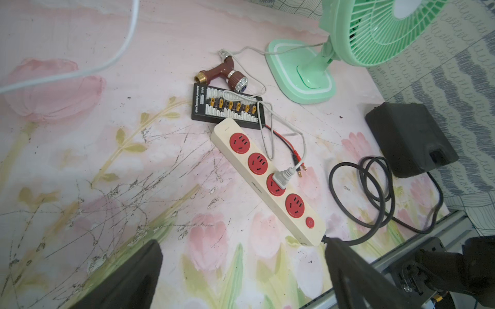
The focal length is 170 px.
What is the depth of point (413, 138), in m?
0.446
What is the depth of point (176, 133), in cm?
29.7
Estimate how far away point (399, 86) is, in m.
0.631
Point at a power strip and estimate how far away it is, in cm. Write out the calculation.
Position in the image: (293, 210)
Edge pixels: (218, 124), (320, 242)
Size in the image = sqrt((320 - 218)**2 + (242 - 124)**2) = 156 px
Actual size ~ 25.0 cm
Distance = focal length * actual size / size in the image = 170 * 25.0 / 156 = 27.2 cm
